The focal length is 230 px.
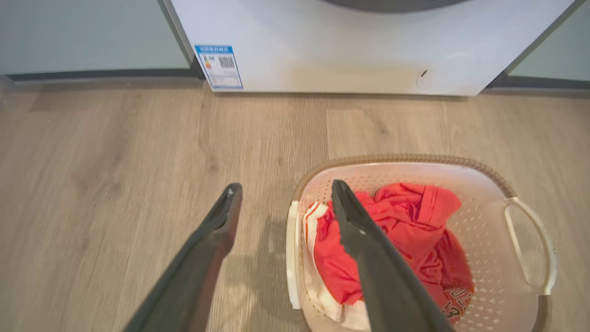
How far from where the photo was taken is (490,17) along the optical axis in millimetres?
327

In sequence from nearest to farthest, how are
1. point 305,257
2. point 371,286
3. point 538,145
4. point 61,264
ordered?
point 371,286 → point 305,257 → point 61,264 → point 538,145

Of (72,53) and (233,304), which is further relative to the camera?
(72,53)

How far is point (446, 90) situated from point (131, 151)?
70.3cm

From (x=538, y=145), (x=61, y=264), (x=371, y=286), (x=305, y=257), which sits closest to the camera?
(x=371, y=286)

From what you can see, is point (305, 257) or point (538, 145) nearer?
point (305, 257)

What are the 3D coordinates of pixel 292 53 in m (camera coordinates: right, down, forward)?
(-0.001, -0.191, 0.403)

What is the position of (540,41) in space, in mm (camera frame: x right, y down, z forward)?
(448, -213, 376)

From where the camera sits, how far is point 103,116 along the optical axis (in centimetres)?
52.3

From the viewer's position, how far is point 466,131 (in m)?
0.50

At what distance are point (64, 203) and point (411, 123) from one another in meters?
0.75

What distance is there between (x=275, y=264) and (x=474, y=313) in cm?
30.0

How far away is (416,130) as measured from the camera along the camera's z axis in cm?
49.8

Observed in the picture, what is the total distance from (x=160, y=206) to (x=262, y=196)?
0.20m

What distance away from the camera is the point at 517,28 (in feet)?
1.12

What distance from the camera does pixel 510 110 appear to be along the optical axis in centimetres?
52.9

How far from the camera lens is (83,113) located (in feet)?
1.73

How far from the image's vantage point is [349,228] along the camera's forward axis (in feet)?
0.26

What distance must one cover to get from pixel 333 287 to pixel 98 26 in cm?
56.7

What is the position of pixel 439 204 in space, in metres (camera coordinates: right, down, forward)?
(0.219, 0.068, 0.334)

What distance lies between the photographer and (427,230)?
13.19 inches

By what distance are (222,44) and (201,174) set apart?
0.815 feet

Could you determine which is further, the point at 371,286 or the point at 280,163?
the point at 280,163
